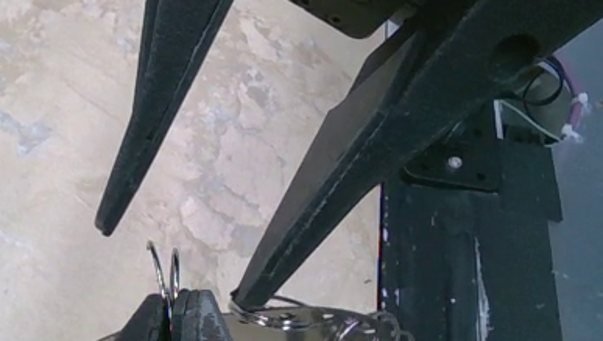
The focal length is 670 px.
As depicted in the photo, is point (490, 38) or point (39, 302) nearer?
point (490, 38)

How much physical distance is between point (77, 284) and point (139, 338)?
0.308 m

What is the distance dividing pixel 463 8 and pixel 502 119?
42.6cm

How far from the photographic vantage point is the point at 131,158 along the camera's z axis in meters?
0.136

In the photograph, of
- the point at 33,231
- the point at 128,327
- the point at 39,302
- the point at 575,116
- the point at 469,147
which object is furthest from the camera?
the point at 575,116

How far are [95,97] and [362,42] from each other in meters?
0.223

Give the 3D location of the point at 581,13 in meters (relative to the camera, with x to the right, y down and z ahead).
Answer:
(0.045, -0.026, 0.117)

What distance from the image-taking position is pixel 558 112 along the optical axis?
1.772ft

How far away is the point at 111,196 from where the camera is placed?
14.1 centimetres

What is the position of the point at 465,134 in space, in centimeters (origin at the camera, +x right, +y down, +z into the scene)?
(11.7, -2.6, 50.9)

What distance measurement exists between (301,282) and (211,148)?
0.386 feet

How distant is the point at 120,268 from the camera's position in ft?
1.331

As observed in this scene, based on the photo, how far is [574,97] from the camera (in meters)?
0.553

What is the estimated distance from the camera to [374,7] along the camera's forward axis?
0.549 ft

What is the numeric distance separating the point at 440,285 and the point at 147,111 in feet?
1.116

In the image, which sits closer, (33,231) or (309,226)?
(309,226)

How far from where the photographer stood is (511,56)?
0.409ft

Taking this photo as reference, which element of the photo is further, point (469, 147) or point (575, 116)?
point (575, 116)

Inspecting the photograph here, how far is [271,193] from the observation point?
0.459 metres

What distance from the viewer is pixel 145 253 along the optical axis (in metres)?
0.415

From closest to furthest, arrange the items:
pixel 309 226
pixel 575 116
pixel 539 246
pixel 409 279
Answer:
pixel 309 226 → pixel 409 279 → pixel 539 246 → pixel 575 116

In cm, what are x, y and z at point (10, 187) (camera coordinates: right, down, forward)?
(-19.3, 1.1, 42.3)

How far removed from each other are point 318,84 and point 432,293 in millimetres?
185
